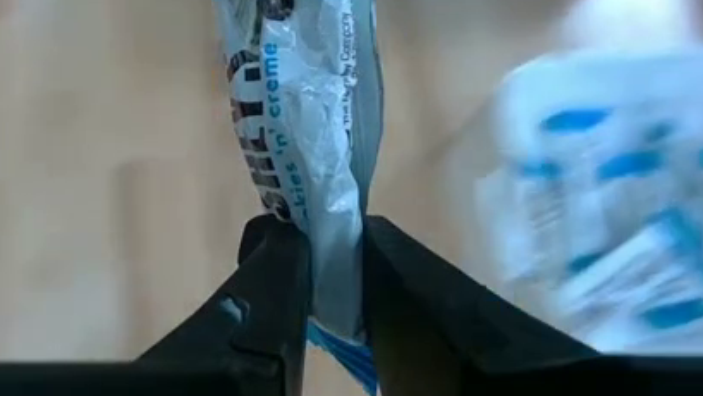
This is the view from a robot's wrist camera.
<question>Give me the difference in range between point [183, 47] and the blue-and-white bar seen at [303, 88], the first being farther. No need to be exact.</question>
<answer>Around 0.19 metres deeper.</answer>
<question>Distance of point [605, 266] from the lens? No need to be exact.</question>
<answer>Close to 0.29 metres.</answer>
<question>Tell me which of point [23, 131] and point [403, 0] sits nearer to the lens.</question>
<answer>point [23, 131]</answer>
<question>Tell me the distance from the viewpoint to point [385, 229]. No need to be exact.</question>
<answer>Point [385, 229] sits about 0.10 metres away.</answer>
